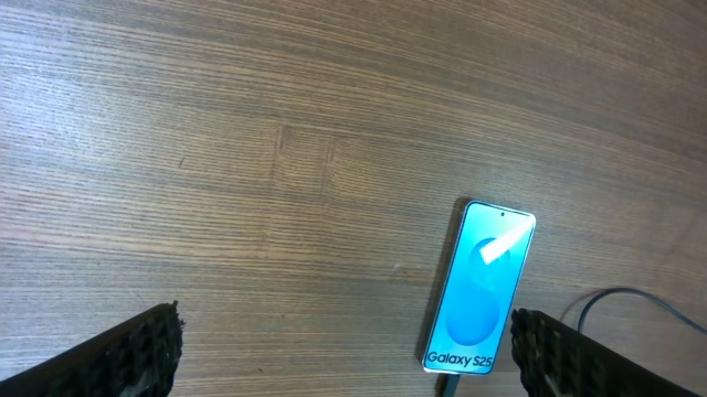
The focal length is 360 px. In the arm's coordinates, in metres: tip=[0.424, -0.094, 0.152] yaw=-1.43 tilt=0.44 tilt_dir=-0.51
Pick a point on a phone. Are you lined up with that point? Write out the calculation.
Phone: at (497, 227)
Spot straight below the gripper: (288, 221)
Offset right in the image ≈ 0.169 m
Offset up in the image ≈ -0.010 m
Image right, in the arm's axes = (cos(yaw), sin(yaw)) = (cos(-1.43), sin(-1.43)) = (0.140, -0.990)
Image up, in the arm's axes = (-sin(yaw), cos(yaw)) = (0.990, 0.140)
Move = offset right × image right + offset up × image up = 0.169 × (0.140, -0.990) + (-0.010) × (0.990, 0.140) = (0.014, -0.169) m
New position = tip + move = (0.424, -0.094) + (0.014, -0.169) = (0.438, -0.263) m
Distance to move = √(0.014² + (-0.169)²) = 0.170 m
Lined up (within 0.02 m)? 0.170 ≥ 0.02, so no
